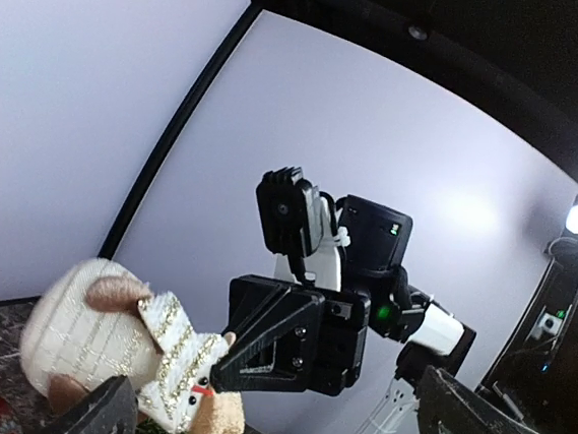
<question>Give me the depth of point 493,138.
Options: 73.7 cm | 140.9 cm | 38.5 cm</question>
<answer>73.7 cm</answer>
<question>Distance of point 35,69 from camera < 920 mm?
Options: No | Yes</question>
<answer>Yes</answer>
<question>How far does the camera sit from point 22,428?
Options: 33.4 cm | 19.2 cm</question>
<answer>33.4 cm</answer>
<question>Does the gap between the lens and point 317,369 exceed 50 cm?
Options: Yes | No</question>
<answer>No</answer>
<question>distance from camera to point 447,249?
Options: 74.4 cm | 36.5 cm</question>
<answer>74.4 cm</answer>
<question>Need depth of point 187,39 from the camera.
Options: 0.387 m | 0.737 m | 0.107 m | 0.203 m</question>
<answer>0.737 m</answer>
